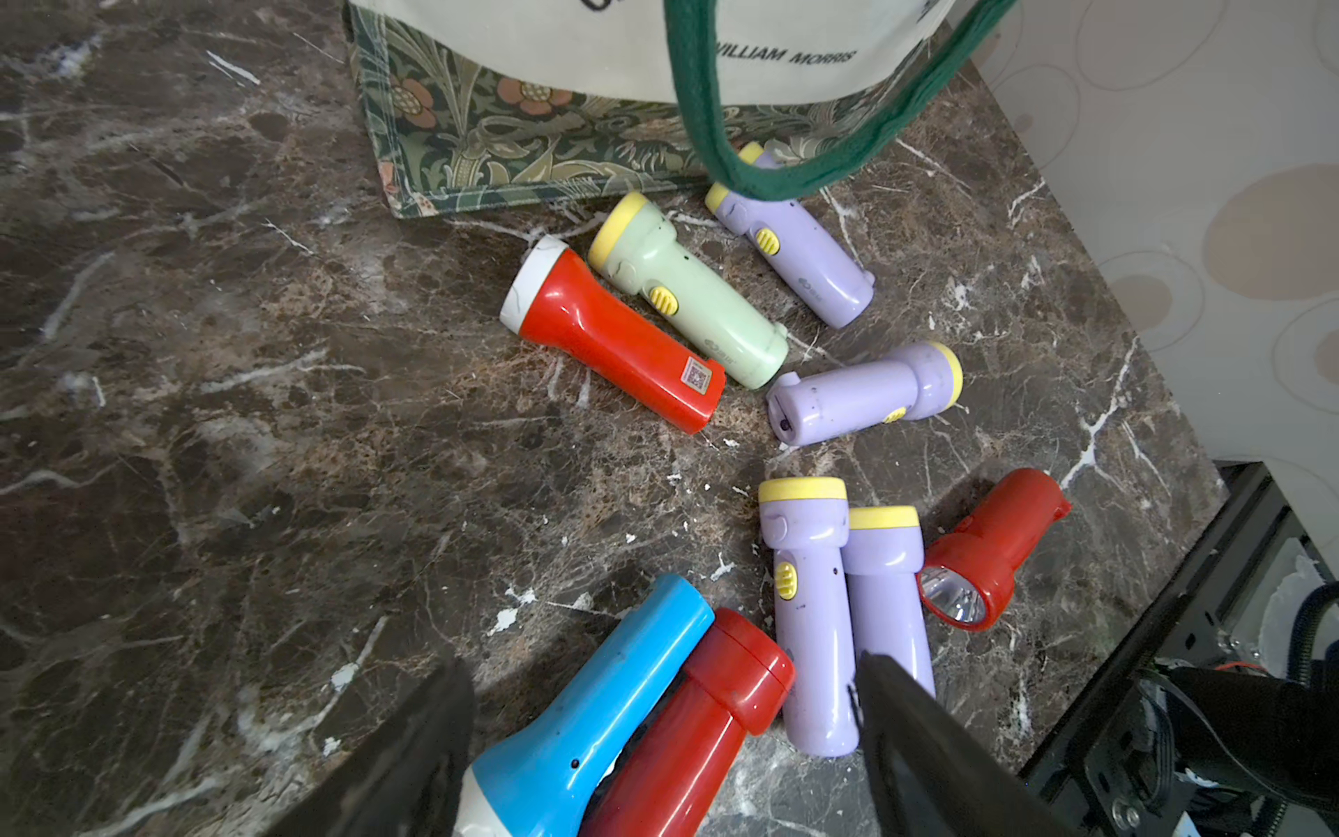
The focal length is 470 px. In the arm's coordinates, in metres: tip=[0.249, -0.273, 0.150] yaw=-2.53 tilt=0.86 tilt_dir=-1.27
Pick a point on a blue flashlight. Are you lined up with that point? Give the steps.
Blue flashlight: at (595, 709)
Spot straight below the gripper: (564, 634)
Gap right in the picture ≈ 0.009 m
Gap up in the picture ≈ -0.024 m
Picture right, in the arm's axes = (cos(yaw), sin(yaw)) = (cos(-2.53), sin(-2.53)) = (-0.819, -0.574)
Picture up, in the arm's axes = (-sin(yaw), cos(yaw)) = (0.574, -0.819)
Move = gap right * picture right + gap up * picture up = 0.009 * (-0.819, -0.574) + (-0.024) * (0.574, -0.819) = (-0.021, 0.014) m
New position = tip + move = (0.249, -0.273) + (-0.021, 0.014) = (0.228, -0.259) m
Length of the move = sqrt((-0.021)^2 + 0.014^2) = 0.025 m
Lined up (within 0.02 m)? 0.025 >= 0.02, so no
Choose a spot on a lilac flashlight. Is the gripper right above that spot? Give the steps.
Lilac flashlight: at (796, 254)
Spot straight below the gripper: (564, 634)
Gap right in the picture ≈ 0.129 m
Gap up in the picture ≈ 0.208 m
Picture right, in the arm's axes = (cos(yaw), sin(yaw)) = (cos(-2.53), sin(-2.53)) = (-0.819, -0.574)
Picture up, in the arm's axes = (-sin(yaw), cos(yaw)) = (0.574, -0.819)
Move = gap right * picture right + gap up * picture up = 0.129 * (-0.819, -0.574) + 0.208 * (0.574, -0.819) = (0.014, -0.244) m
New position = tip + move = (0.249, -0.273) + (0.014, -0.244) = (0.263, -0.517) m
Length of the move = sqrt(0.014^2 + (-0.244)^2) = 0.244 m
Lined up (within 0.02 m)? 0.244 >= 0.02, so no
